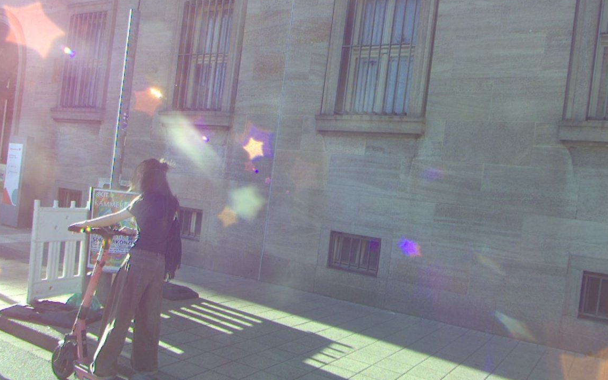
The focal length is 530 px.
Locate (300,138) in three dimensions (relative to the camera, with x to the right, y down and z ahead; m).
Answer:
(-0.05, -0.77, 8.19)

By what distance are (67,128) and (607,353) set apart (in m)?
10.5

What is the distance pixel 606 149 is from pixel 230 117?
217 inches

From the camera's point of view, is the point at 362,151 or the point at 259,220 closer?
the point at 362,151

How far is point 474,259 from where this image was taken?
6641 millimetres

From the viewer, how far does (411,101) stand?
23.7 ft

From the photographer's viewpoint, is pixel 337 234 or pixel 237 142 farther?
pixel 237 142

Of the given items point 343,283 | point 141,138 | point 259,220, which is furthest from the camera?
point 141,138

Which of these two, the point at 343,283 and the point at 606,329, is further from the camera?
the point at 343,283

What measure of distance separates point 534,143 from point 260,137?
4143 millimetres

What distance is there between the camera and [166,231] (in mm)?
3953

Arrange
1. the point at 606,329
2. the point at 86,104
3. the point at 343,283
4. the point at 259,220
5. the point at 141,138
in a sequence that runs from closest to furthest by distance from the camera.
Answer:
1. the point at 606,329
2. the point at 343,283
3. the point at 259,220
4. the point at 141,138
5. the point at 86,104

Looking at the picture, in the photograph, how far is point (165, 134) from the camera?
9762 mm

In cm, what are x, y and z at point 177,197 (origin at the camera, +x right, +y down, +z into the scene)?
(-95, 6, 397)

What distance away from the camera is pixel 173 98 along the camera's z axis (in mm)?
9553

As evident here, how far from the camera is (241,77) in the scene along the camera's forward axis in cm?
889

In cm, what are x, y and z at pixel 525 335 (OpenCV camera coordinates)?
(265, 167, 622)

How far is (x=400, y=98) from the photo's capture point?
25.2 feet

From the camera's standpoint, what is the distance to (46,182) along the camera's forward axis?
11.5m

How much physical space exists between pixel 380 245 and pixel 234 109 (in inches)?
134

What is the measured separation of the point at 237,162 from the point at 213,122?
2.72ft

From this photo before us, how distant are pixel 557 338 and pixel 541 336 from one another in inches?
6.7

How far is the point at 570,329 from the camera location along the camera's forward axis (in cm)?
598
